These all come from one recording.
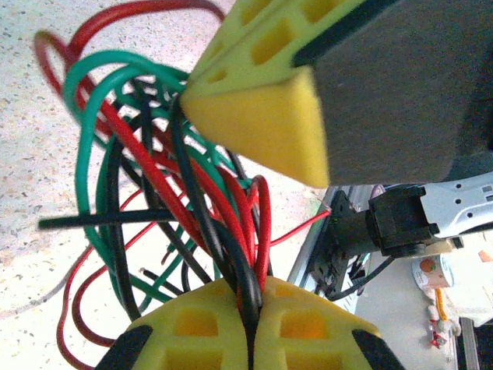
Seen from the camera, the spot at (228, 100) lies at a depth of 6.4 cm.
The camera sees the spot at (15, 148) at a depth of 20.4 cm.
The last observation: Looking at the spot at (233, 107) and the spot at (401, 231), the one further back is the spot at (401, 231).
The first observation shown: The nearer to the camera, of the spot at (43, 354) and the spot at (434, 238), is the spot at (43, 354).
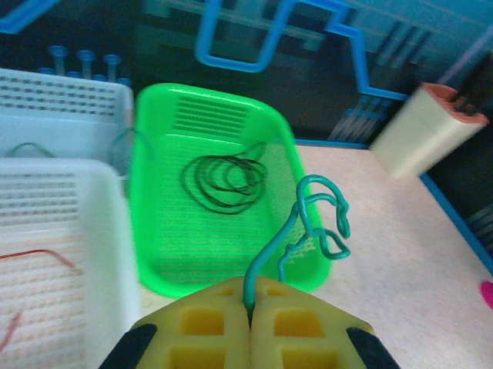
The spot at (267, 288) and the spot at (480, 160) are 86.2 cm apart.
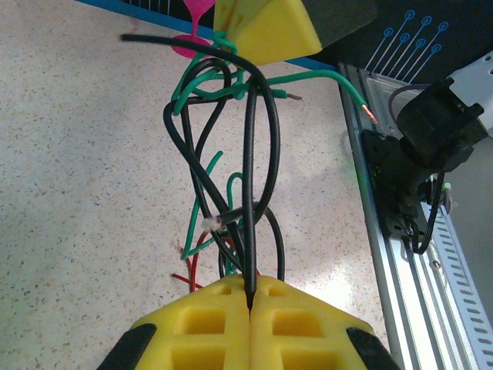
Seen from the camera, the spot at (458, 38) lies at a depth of 58.4 cm.
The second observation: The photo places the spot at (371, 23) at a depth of 54.4 cm.
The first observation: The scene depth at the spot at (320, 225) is 46.3 cm.
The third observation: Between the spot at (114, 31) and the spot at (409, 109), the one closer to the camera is the spot at (409, 109).
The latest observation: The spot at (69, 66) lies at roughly 42.3 cm from the camera.
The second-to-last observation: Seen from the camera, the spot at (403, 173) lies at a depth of 74.4 cm.
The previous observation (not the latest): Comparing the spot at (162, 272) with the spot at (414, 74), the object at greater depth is the spot at (414, 74).
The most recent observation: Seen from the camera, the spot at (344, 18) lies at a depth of 12.4 cm.
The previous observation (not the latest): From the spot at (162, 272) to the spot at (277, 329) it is 36.2 cm.
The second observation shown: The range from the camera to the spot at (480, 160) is 72.6 cm.
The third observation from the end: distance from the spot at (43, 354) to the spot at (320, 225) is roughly 36.9 cm
